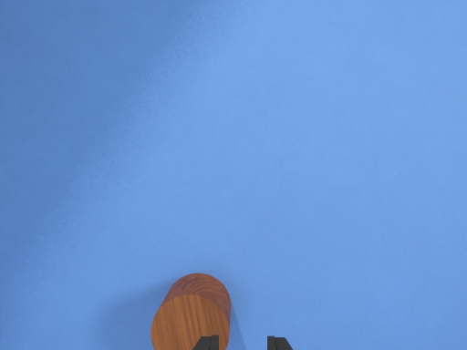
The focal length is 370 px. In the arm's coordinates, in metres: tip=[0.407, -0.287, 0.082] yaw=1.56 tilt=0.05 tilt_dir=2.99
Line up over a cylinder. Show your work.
Cylinder: at (192, 313)
Where the gripper would land: (241, 251)
Error right in the image ≈ -0.028 m
Error up in the image ≈ -0.025 m
Image right, in the arm's axes = (cos(yaw), sin(yaw)) = (cos(1.56), sin(1.56)) = (0.011, 1.000)
Image up, in the arm's axes = (-sin(yaw), cos(yaw)) = (-1.000, 0.011)
Move = error right × image right + error up × image up = -0.028 × (0.011, 1.000) + (-0.025) × (-1.000, 0.011) = (0.025, -0.028) m
Goal = tip + move = (0.407, -0.287) + (0.025, -0.028) = (0.432, -0.315) m
Distance to move = √(0.025² + (-0.028)²) = 0.038 m
Lined up already (within 0.02 m)? 0.038 ≥ 0.02, so no
